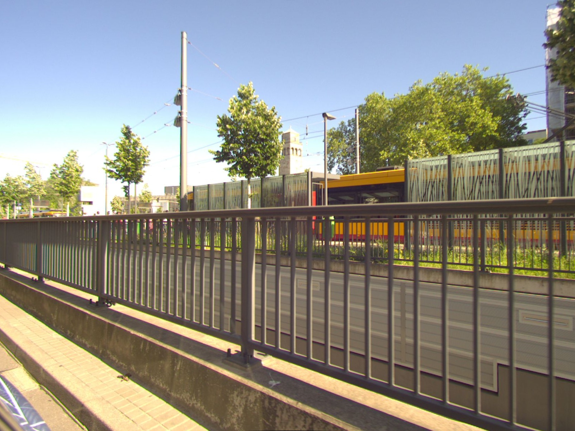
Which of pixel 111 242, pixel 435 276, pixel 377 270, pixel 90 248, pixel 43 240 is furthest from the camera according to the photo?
pixel 377 270

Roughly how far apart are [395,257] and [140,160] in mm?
16422

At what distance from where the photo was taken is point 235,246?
38.3 ft

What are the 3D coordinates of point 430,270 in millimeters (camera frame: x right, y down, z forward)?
(2862, 1062, 7117)

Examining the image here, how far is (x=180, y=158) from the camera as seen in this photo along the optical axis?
16417mm

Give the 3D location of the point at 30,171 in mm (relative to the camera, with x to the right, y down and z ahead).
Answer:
(-23663, -3894, 33334)

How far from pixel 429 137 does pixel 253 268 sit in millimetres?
32376

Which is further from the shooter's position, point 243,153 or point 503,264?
point 243,153

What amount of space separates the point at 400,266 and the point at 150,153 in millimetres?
17087

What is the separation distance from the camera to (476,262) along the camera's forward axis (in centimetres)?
734

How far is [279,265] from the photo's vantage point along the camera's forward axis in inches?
387

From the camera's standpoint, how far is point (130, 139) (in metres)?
19.9

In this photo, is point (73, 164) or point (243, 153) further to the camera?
point (73, 164)

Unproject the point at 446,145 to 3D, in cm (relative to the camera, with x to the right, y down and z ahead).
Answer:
(1567, -673, 3500)

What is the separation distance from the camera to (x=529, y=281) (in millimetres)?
5979

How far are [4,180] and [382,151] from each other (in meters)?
41.3

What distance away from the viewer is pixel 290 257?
9549 mm

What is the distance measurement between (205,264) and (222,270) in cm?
101

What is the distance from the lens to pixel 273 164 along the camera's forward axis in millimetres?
12794

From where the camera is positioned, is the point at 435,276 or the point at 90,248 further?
the point at 435,276

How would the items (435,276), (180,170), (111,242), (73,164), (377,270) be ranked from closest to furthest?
(111,242) → (435,276) → (377,270) → (180,170) → (73,164)

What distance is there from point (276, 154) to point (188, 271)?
16.8 ft

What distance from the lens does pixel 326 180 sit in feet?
46.8
